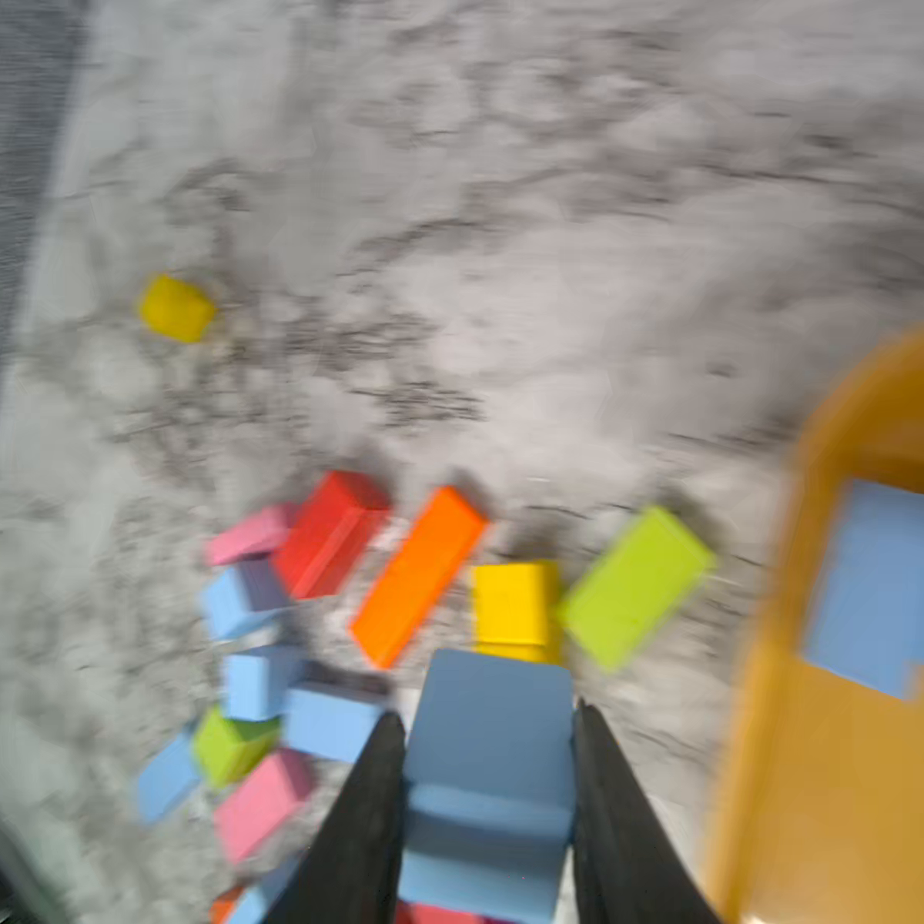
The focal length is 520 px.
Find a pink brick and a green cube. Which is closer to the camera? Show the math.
Pink brick: at (274, 791), depth ≈ 27.7 cm
Green cube: at (644, 575), depth ≈ 20.5 cm
Depths: 20.5 < 27.7
Answer: green cube
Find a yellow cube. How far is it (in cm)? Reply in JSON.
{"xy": [177, 309], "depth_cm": 35.9}
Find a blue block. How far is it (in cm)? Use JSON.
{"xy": [895, 527], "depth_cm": 16.6}
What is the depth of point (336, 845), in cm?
6.5
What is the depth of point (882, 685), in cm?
16.1
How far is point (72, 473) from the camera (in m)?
0.44
